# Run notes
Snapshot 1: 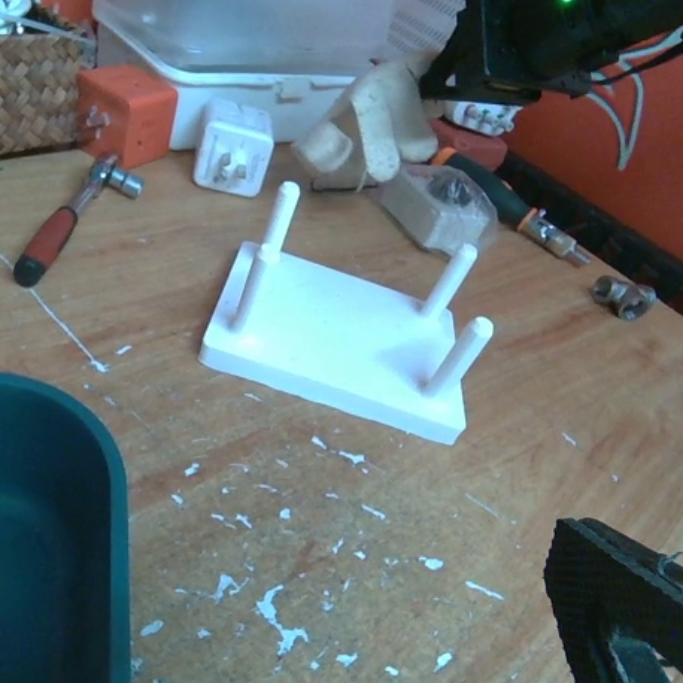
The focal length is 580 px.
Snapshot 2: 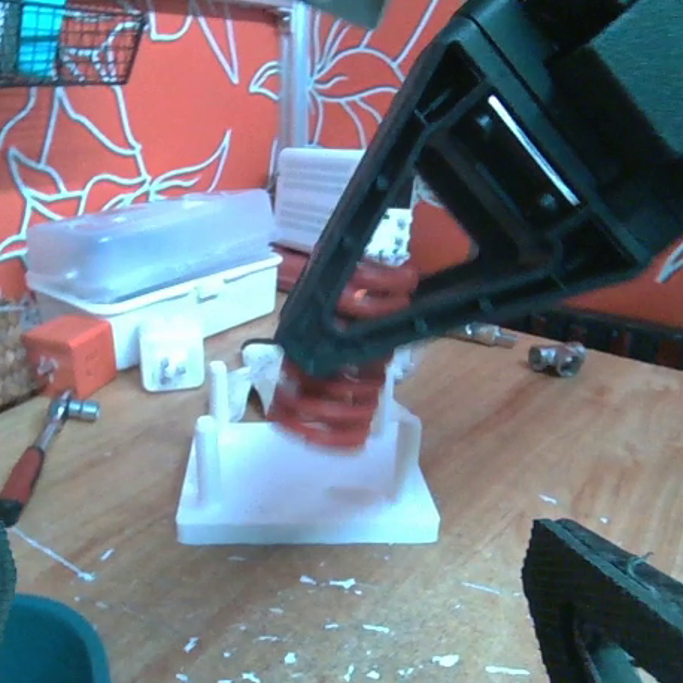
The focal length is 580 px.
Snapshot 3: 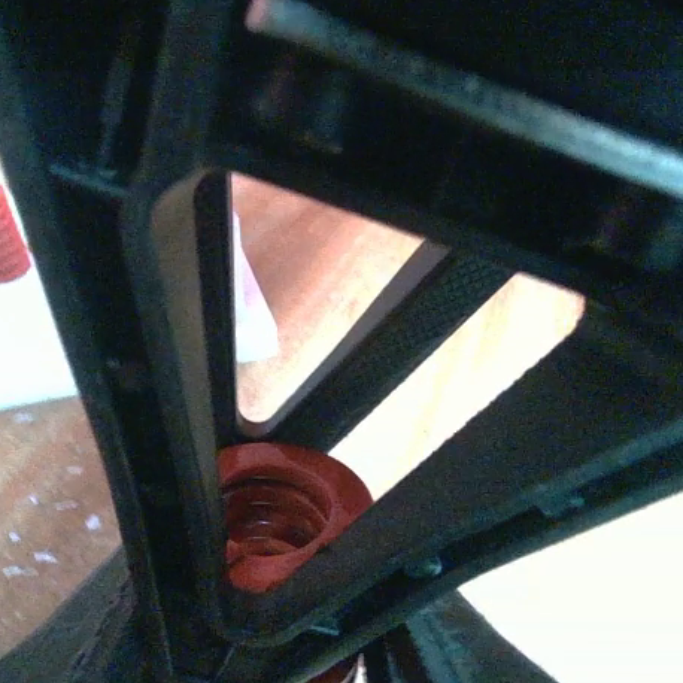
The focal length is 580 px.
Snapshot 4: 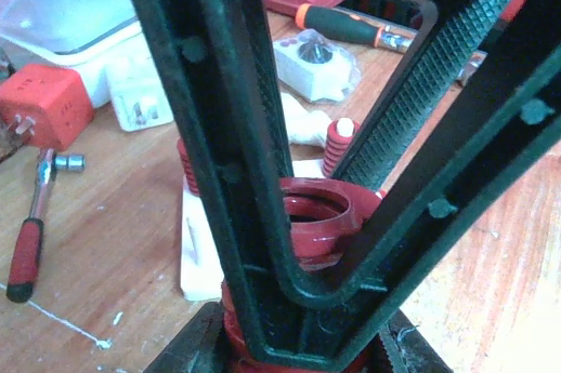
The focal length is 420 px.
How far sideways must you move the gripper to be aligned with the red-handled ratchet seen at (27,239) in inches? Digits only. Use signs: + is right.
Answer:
-8.4
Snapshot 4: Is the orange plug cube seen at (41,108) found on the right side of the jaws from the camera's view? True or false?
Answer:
false
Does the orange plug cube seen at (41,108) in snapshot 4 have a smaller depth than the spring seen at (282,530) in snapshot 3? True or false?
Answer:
false
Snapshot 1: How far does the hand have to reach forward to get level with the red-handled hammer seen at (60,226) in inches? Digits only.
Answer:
11.2
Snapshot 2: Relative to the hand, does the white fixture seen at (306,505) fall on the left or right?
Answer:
right
